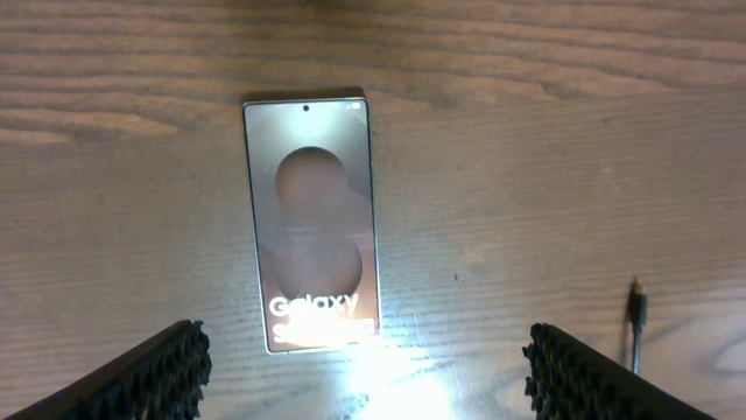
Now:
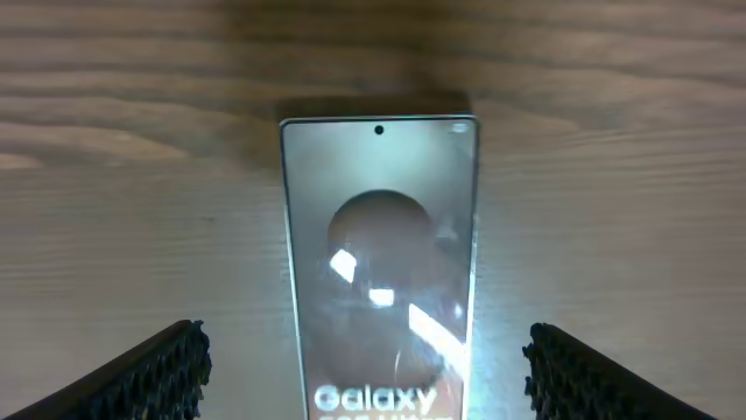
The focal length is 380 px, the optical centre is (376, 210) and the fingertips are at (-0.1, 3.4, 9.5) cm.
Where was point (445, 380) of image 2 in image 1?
[364, 287]
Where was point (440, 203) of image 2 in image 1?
[348, 154]
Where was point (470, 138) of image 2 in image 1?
[363, 111]
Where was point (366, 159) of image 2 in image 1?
[298, 127]
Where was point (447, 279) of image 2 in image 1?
[357, 209]
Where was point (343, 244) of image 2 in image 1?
[285, 186]
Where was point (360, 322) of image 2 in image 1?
[300, 244]
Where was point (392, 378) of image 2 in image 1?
[325, 288]
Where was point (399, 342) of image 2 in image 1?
[328, 259]
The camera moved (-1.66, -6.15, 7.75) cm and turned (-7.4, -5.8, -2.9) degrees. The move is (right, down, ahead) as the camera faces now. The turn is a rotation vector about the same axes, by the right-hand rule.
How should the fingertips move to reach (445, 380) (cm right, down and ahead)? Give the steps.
In image 1: (364, 287)
Lens distortion: small
Corrected for the turn = (364, 287) rotated by (7.4, 5.8, 2.9) degrees = (400, 237)
Shift in y = 237 - 380 = -143 px
Pixels from centre = 237 - 210 = 27 px
Depth = (focal length · move down - pixels from centre · move ahead) / shift = (380 · (-6.15) - 27 · 7.75) / (-143) = (-2337 - 209.25) / (-143) = -2546.25 / (-143) = 17.8 cm
Right of the camera = (x - centre x) · depth / focal length = (445 - 376) · 17.8 / 380 = 3.2 cm
Down from the camera = (y - centre y) · depth / focal length = (380 - 210) · 17.8 / 380 = 8.0 cm
From the fingertips = (right, down, depth) - fingertips = (3.2, 8.0, 17.8) - (-0.1, 3.4, 9.5) = (3.3, 4.6, 8.3) cm
If I closed now, would that point be between the fingertips? no
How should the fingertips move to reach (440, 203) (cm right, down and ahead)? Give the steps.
In image 1: (348, 154)
Lens distortion: small
Corrected for the turn = (348, 154) rotated by (7.4, 5.8, 2.9) degrees = (391, 102)
Shift in y = 102 - 203 = -101 px
Pixels from centre = 102 - 210 = -108 px
Depth = (focal length · move down - pixels from centre · move ahead) / shift = (380 · (-6.15) - (-108) · 7.75) / (-101) = (-2337 - (-837)) / (-101) = -1500 / (-101) = 14.9 cm
Right of the camera = (x - centre x) · depth / focal length = (440 - 376) · 14.9 / 380 = 2.5 cm
Down from the camera = (y - centre y) · depth / focal length = (203 - 210) · 14.9 / 380 = -0.3 cm
From the fingertips = (right, down, depth) - fingertips = (2.5, -0.3, 14.9) - (-0.1, 3.4, 9.5) = (2.6, -3.7, 5.4) cm
If I closed now, would that point be between the fingertips? no
